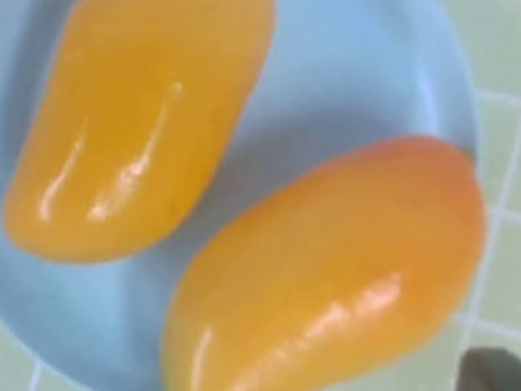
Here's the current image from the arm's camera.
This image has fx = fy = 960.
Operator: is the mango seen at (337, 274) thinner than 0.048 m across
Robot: no
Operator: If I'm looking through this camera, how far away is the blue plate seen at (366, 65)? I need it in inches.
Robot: The camera is 14.1 in from the blue plate seen at (366, 65).
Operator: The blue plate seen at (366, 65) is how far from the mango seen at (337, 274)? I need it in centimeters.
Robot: 9.9 cm
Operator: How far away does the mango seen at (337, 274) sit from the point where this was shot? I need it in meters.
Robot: I'd say 0.297 m.
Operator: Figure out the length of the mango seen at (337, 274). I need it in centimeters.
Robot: I'd say 11.4 cm.
